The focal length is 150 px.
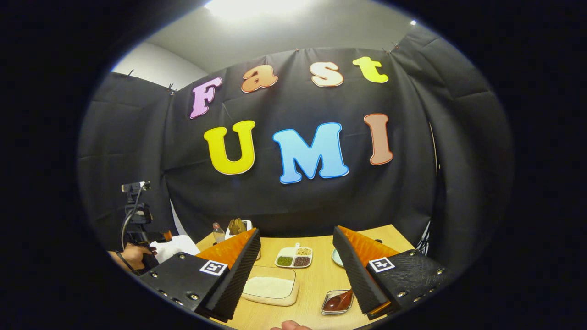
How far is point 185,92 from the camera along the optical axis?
73.6 centimetres

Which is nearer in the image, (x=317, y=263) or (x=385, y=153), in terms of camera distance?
(x=317, y=263)

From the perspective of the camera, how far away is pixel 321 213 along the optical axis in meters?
0.729

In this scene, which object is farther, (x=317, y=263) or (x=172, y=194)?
(x=172, y=194)

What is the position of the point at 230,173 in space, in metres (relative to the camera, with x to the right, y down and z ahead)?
(-0.361, 0.042, 0.772)

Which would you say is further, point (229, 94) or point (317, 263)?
point (229, 94)

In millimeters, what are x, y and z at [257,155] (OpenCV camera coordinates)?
(-197, -73, 763)

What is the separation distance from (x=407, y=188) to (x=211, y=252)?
2.997 ft

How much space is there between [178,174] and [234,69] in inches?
35.99

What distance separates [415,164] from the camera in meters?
0.646

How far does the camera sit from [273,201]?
75.7cm

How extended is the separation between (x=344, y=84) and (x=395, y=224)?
3.280 feet

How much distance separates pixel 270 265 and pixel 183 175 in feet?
2.595

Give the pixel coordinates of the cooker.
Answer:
(176, 245)

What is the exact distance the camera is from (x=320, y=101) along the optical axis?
732mm

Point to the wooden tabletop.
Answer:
(316, 279)

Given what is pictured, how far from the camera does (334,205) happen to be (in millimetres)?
722

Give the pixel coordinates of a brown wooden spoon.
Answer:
(340, 300)

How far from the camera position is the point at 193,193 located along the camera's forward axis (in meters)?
0.778

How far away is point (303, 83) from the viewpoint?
742 mm
